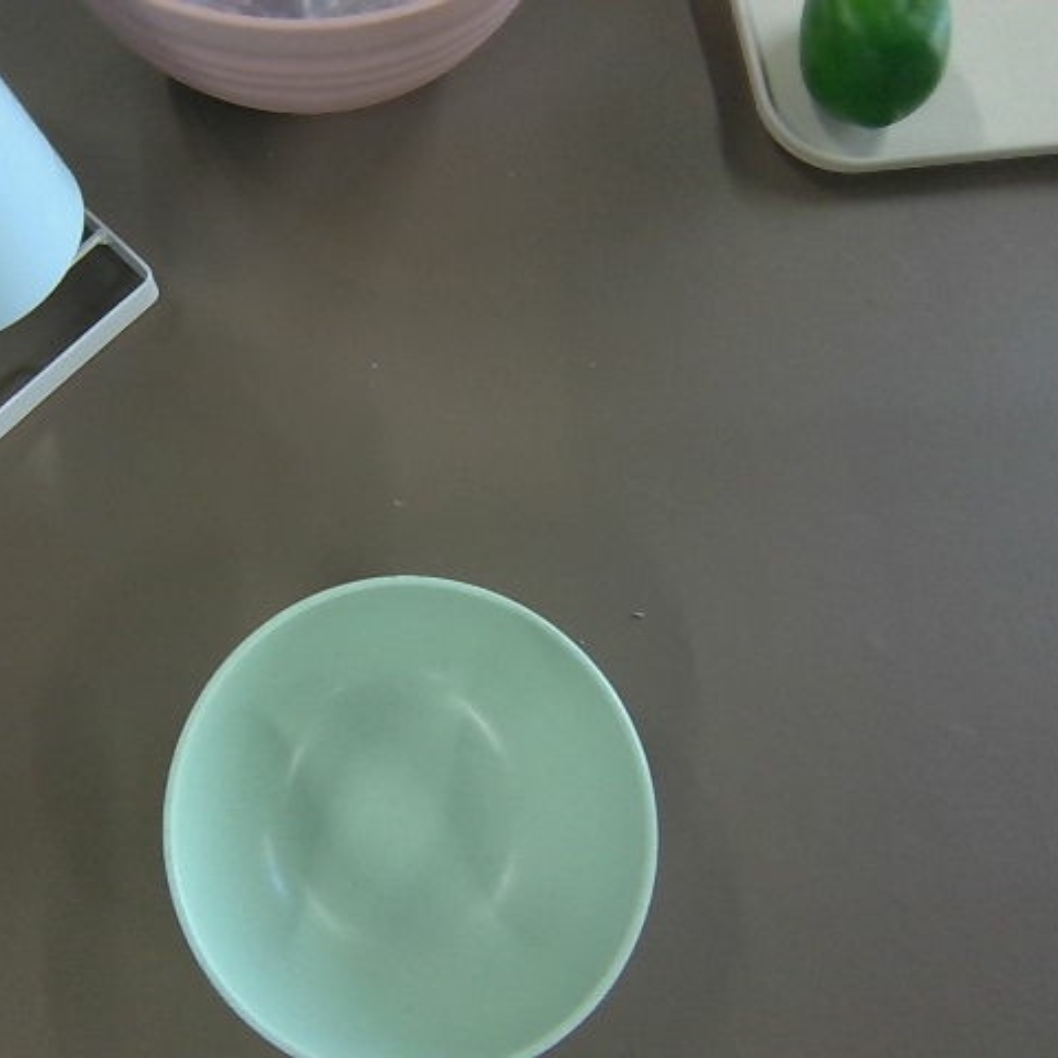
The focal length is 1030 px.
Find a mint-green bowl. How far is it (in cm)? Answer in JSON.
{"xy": [408, 818], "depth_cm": 33.4}
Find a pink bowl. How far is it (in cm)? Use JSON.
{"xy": [307, 45], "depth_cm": 30.4}
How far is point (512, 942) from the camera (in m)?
0.310
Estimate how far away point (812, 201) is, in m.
0.394
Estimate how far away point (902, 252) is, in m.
0.391
